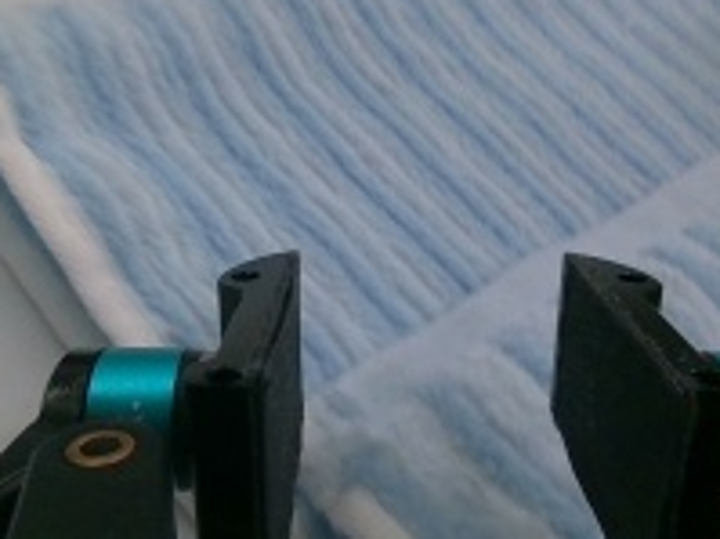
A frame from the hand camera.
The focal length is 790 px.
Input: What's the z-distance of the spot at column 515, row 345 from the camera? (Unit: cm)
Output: 15.1 centimetres.
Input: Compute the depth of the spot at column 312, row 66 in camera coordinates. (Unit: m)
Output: 0.200 metres.
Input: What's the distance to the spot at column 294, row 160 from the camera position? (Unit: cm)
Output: 17.7 centimetres.
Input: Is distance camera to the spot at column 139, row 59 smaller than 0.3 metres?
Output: Yes.
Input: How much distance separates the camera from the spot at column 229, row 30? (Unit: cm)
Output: 18.9 centimetres.
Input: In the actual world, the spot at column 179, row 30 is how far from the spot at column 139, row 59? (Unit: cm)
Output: 1.4 centimetres.
